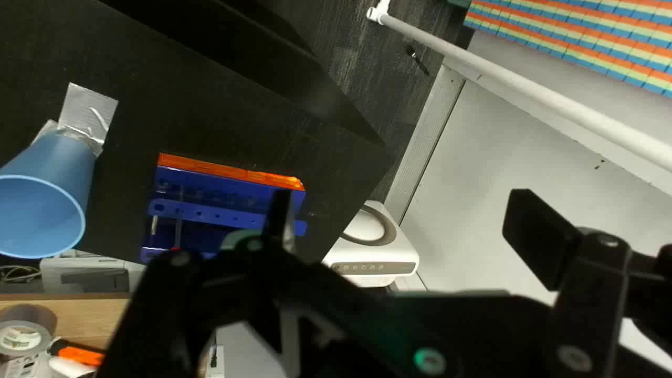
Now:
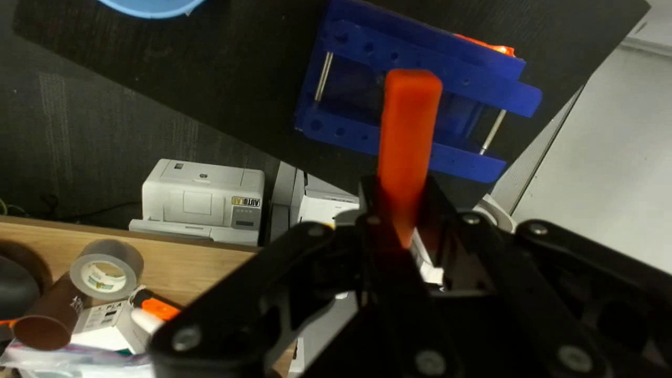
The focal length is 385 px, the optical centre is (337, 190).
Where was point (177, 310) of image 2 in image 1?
[93, 352]
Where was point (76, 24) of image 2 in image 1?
out of view
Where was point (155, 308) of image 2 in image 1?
[71, 354]
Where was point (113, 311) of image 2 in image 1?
[31, 362]
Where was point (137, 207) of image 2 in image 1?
hidden
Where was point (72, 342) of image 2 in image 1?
out of view
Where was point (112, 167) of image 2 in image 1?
hidden
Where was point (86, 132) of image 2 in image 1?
out of view
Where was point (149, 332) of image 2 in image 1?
[68, 375]
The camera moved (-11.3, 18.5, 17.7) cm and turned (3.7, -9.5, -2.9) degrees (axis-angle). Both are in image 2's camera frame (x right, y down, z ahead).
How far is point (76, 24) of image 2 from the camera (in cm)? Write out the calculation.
Match in image 1: out of view, so can't triangulate
Depth ~ 33.5 cm
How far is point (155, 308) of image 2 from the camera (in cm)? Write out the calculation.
Match in image 1: (71, 354)
Lens distortion: small
Corrected for the turn = (71, 354) rotated by (-3.7, 9.5, 2.9) degrees = (143, 356)
Shift in y = 356 - 308 = 48 px
Pixels from centre = 356 - 190 = 166 px
Depth = (focal length * move down - pixels from centre * move ahead) / shift = (385 * 18.5 - 166 * 17.7) / 48 = (7122.5 - 2938.2) / 48 = 4184.3 / 48 = 87.2 cm
